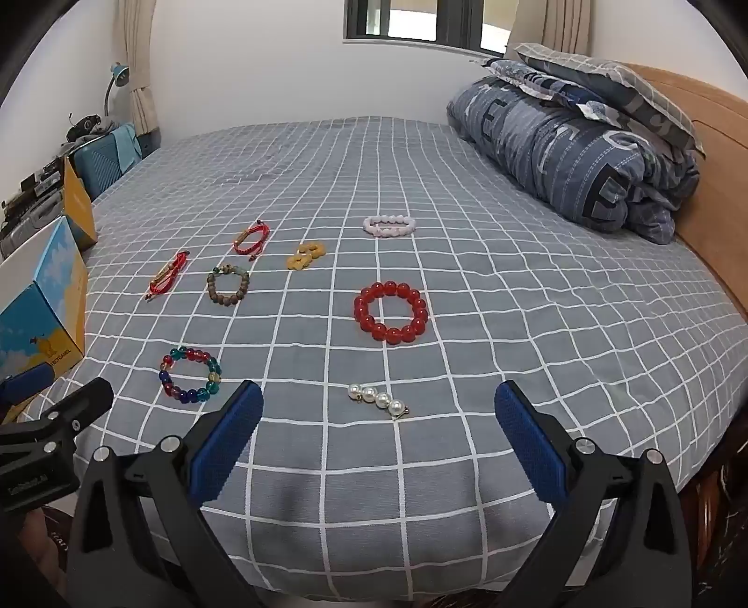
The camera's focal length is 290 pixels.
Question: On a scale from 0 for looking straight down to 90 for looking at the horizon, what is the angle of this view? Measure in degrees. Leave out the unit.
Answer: 49

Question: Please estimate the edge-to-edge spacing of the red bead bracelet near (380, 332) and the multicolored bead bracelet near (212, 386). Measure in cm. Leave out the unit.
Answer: 13.0

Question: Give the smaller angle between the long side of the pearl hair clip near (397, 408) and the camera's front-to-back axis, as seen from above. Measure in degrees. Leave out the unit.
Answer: 62

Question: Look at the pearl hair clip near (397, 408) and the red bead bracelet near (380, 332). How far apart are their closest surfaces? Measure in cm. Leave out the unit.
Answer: 5.1

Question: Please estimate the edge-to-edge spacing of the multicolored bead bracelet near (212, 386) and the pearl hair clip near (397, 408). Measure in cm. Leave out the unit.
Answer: 10.6

